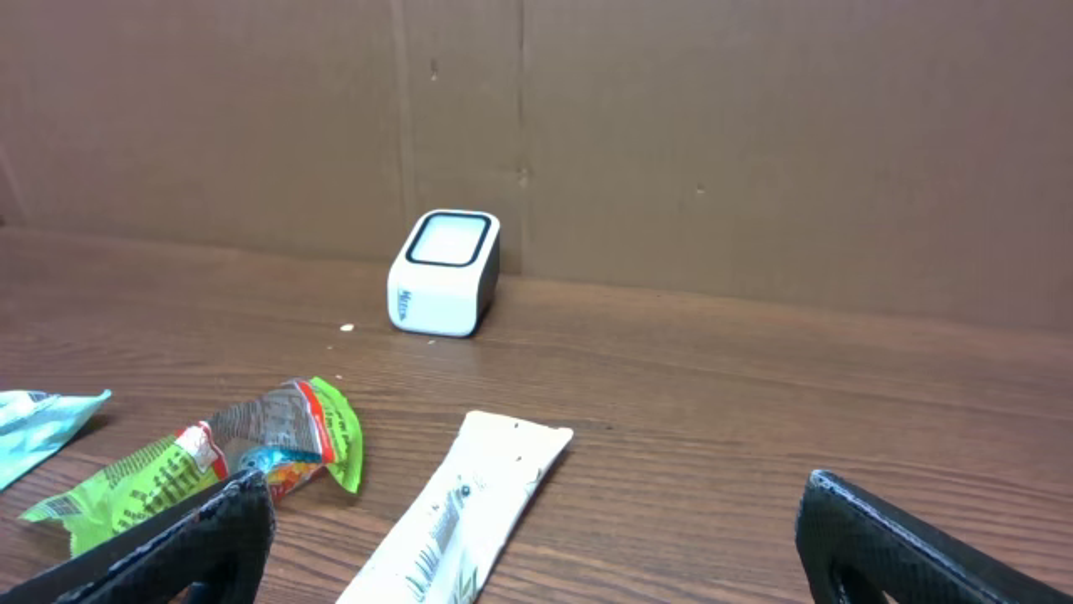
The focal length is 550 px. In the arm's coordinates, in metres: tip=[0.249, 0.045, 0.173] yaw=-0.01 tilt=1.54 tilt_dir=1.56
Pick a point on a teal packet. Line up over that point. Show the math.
Teal packet: pixel (42, 418)
Where the gripper would land: below the picture
Gap right in the picture ~ -0.333 m
Gap up in the picture ~ 0.224 m
Picture right, in the arm's axes = (cos(yaw), sin(yaw)) = (cos(-0.01), sin(-0.01)) = (1.000, -0.010)
Picture up, in the arm's axes = (-sin(yaw), cos(yaw)) = (0.010, 1.000)
Move = gap right * picture right + gap up * picture up = -0.333 * (1.000, -0.010) + 0.224 * (0.010, 1.000) = (-0.331, 0.227) m
New position = tip + move = (0.249, 0.045) + (-0.331, 0.227) = (-0.082, 0.272) m
Distance to move = sqrt((-0.331)**2 + 0.227**2) = 0.401 m
Lined up before the move (within 0.02 m)? 0.401 >= 0.02, so no
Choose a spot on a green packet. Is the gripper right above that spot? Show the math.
Green packet: pixel (289, 433)
Where the gripper would land: below the picture
Gap right in the picture ~ -0.148 m
Gap up in the picture ~ 0.192 m
Picture right, in the arm's axes = (cos(yaw), sin(yaw)) = (cos(-0.01), sin(-0.01)) = (1.000, -0.010)
Picture up, in the arm's axes = (-sin(yaw), cos(yaw)) = (0.010, 1.000)
Move = gap right * picture right + gap up * picture up = -0.148 * (1.000, -0.010) + 0.192 * (0.010, 1.000) = (-0.146, 0.193) m
New position = tip + move = (0.249, 0.045) + (-0.146, 0.193) = (0.103, 0.238) m
Distance to move = sqrt((-0.146)**2 + 0.193**2) = 0.242 m
Lined up (within 0.02 m)? 0.242 >= 0.02, so no
